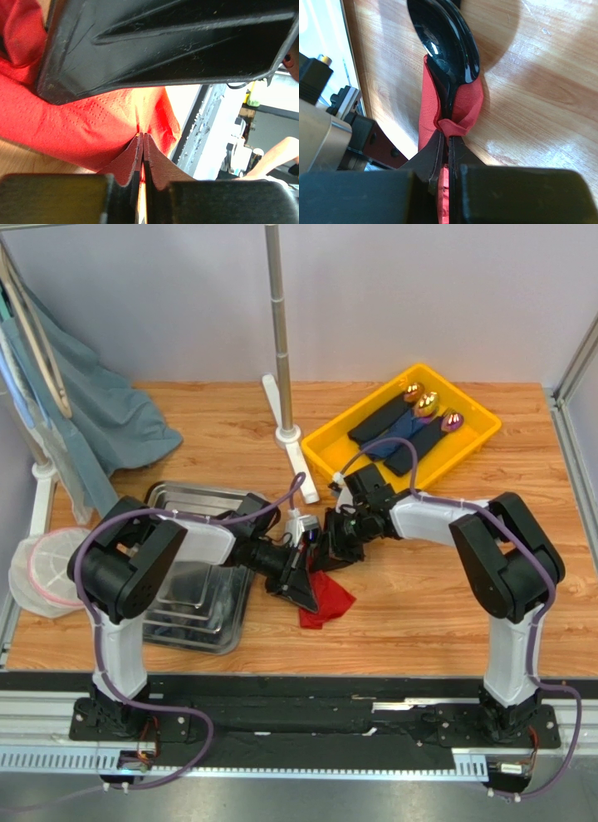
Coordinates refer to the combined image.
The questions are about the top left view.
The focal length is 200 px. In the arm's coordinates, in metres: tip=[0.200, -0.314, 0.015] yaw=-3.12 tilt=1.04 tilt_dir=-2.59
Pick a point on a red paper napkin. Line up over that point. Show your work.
Red paper napkin: at (58, 119)
Where the gripper would land: (130, 134)
Gap right in the image ≈ -0.062 m
Gap up in the image ≈ 0.041 m
Image right, in the arm's axes = (cos(yaw), sin(yaw)) = (cos(-3.12), sin(-3.12)) = (-1.000, -0.022)
Image up, in the arm's axes = (-sin(yaw), cos(yaw)) = (0.022, -1.000)
Move = gap right · image right + gap up · image up = -0.062 · (-1.000, -0.022) + 0.041 · (0.022, -1.000) = (0.063, -0.040) m
Goal = tip + move = (0.200, -0.314) + (0.063, -0.040) = (0.263, -0.354) m
Length of the move = √(0.063² + (-0.040)²) = 0.075 m
Lined up before moving (within 0.02 m)? 0.075 ≥ 0.02, so no
